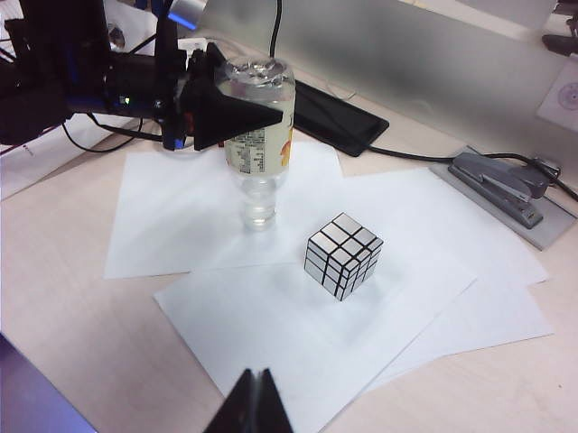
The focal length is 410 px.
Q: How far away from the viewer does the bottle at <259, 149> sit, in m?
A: 0.377m.
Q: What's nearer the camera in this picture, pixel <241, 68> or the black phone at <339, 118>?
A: Pixel <241, 68> is in front.
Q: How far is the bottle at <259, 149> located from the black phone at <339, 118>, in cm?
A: I'd say 31.4cm.
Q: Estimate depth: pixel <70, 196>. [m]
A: Pixel <70, 196> sits about 0.524m away.
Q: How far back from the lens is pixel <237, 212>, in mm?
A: 522mm or so.
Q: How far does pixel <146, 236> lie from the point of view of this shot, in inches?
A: Maybe 19.2in.
